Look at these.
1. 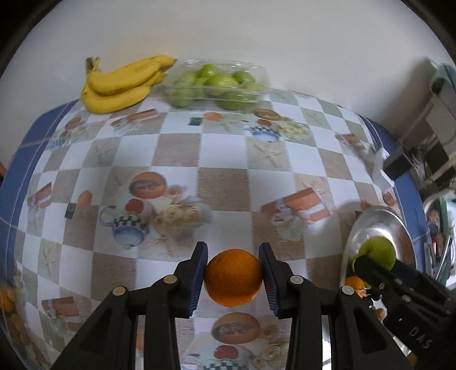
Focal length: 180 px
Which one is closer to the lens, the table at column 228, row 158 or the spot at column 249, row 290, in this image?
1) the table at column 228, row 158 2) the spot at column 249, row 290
2)
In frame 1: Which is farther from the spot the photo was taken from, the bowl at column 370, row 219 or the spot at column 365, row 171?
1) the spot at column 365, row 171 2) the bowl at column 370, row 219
1)
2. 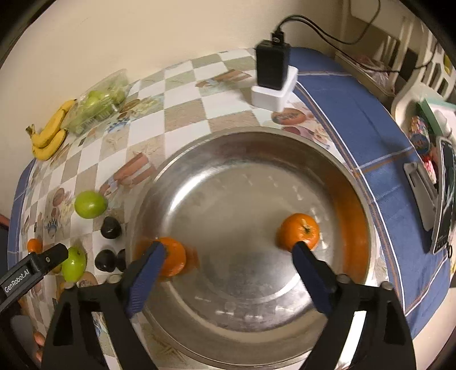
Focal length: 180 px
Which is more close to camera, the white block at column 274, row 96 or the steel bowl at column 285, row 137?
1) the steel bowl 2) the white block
1)
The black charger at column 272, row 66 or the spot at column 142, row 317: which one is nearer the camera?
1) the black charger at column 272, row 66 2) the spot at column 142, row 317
2)
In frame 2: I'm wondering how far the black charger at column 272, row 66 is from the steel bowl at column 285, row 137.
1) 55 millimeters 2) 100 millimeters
2)
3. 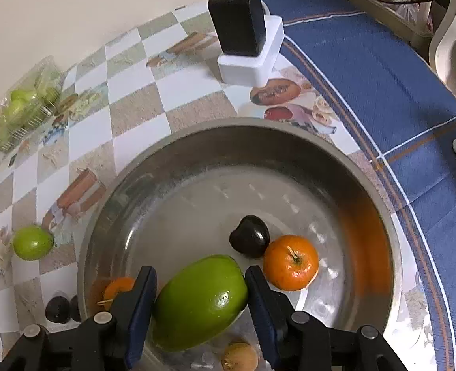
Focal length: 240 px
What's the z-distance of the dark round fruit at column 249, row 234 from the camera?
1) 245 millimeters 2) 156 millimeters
2)
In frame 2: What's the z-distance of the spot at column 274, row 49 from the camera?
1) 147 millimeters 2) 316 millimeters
1)
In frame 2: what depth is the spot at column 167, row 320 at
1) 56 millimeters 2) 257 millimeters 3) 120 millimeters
3)
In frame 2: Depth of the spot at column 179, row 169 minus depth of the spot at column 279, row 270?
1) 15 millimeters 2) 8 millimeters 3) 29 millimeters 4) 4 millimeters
3)
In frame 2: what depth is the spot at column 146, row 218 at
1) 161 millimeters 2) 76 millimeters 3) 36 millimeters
1)
